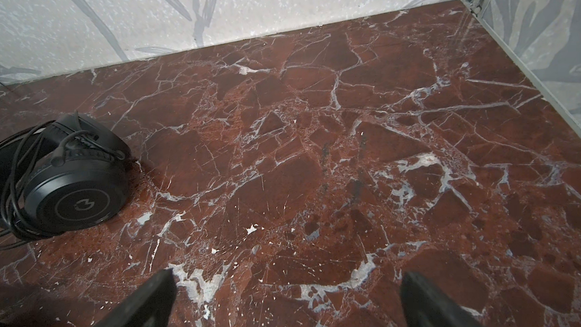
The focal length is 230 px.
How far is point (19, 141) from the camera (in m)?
0.29
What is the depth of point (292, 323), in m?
0.23
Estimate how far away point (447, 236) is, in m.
0.25
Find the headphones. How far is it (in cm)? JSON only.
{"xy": [48, 183], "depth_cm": 26.0}
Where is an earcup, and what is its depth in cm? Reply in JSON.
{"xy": [75, 193], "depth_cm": 27.6}
